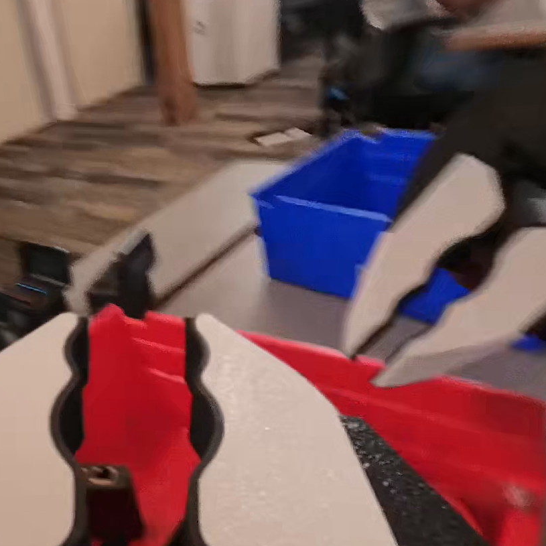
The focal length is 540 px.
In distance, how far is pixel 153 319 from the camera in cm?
39.1

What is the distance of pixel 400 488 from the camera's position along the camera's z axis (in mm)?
84

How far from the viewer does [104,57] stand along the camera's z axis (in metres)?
4.975

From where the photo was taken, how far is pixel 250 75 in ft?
15.760

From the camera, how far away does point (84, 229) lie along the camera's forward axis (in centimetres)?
254.0

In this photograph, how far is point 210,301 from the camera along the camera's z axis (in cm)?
60.1

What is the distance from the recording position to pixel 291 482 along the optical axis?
8.0 cm

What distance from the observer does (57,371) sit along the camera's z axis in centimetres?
9.5
